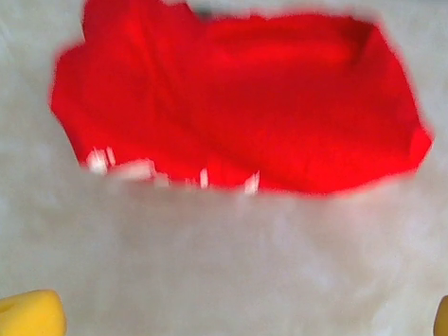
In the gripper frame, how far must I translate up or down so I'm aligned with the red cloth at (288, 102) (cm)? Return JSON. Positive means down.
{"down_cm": -0.8}
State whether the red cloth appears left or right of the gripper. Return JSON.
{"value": "right"}
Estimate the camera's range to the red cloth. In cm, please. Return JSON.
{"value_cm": 24.8}
